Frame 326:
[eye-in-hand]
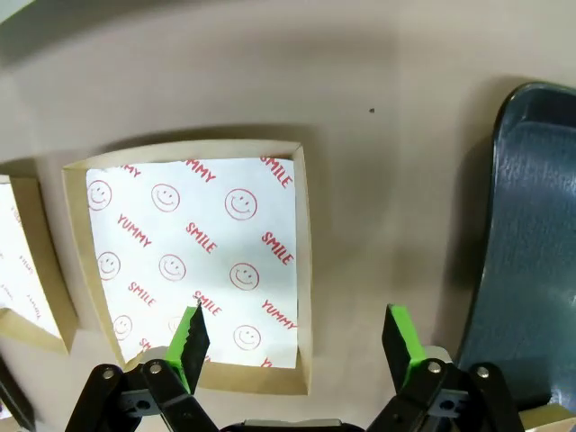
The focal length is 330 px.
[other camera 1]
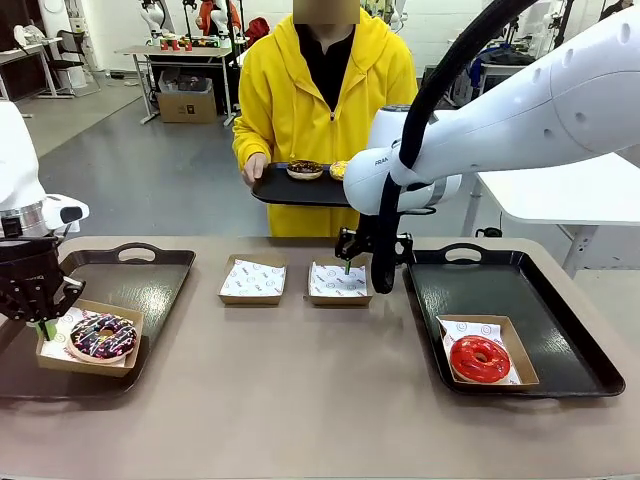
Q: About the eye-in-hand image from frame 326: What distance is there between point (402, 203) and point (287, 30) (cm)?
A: approx. 10.6 cm
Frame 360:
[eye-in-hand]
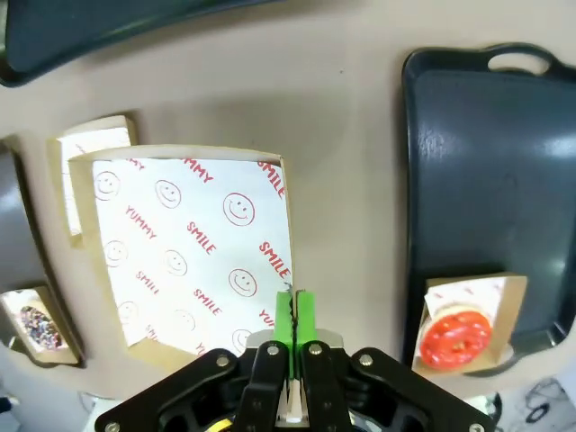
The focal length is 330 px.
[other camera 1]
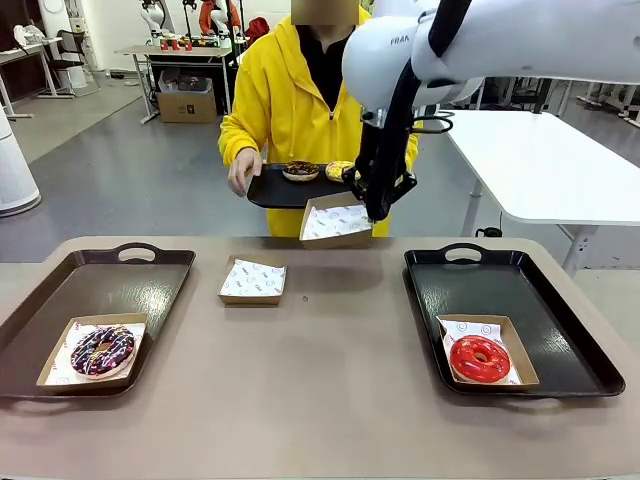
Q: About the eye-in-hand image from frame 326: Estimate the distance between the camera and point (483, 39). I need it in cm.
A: approx. 12.9 cm
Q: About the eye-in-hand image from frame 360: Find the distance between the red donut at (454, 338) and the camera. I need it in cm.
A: approx. 33.6 cm
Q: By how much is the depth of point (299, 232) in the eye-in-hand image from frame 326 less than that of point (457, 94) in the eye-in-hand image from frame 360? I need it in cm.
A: 10.9 cm
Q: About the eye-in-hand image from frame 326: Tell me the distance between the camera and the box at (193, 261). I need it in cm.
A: approx. 18.5 cm
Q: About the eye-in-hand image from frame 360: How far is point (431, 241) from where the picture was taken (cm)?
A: approx. 33.4 cm
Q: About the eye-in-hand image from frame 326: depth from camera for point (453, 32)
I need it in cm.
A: approx. 13.1 cm
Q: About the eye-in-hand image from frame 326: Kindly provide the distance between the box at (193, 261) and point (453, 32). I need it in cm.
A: approx. 19.1 cm
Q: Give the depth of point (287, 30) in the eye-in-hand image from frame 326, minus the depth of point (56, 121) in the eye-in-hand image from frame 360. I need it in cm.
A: -18.4 cm
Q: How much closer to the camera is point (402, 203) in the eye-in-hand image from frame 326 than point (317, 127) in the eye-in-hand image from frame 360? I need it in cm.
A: 14.6 cm
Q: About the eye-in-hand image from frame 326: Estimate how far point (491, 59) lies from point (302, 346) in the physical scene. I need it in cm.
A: approx. 19.8 cm
